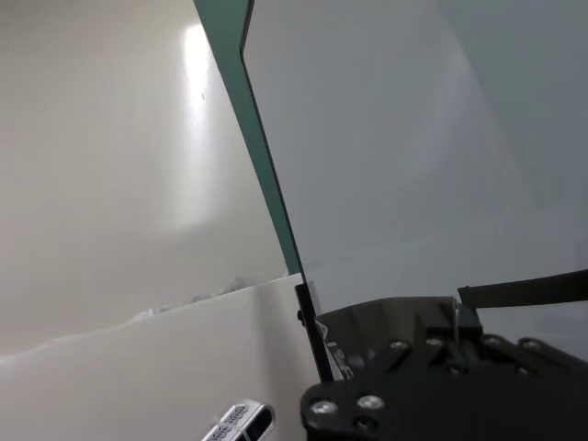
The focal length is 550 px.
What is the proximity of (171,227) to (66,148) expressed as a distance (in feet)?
1.047

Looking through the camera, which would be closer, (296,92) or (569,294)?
(569,294)

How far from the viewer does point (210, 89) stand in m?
1.452

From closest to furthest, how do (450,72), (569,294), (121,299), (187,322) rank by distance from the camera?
(569,294)
(450,72)
(187,322)
(121,299)

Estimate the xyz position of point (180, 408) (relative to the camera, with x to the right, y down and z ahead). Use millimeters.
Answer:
(-219, 324, 1006)

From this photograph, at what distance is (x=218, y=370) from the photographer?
1035 millimetres

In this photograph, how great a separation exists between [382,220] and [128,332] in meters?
0.664

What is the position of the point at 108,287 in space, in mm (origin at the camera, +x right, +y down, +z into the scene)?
(-433, 132, 1252)

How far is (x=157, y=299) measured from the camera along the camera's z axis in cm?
125.2

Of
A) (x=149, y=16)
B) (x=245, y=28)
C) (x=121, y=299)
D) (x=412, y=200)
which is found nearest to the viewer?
(x=412, y=200)

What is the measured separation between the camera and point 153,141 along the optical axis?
138.2 cm

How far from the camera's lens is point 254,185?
4.524ft

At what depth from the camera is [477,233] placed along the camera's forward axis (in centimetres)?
38.8

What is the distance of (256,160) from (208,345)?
528mm

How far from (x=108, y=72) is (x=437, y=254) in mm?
1218

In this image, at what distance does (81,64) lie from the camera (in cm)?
142.0

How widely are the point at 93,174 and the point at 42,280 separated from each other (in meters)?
0.273

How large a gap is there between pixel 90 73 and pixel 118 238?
1.460 feet

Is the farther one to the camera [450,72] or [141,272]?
[141,272]

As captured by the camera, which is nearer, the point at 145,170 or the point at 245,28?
the point at 245,28

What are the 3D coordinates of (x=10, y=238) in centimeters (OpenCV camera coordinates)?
(-65.4, 2.3, 125.8)

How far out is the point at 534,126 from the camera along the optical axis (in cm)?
30.9

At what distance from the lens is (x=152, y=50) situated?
146.3 centimetres
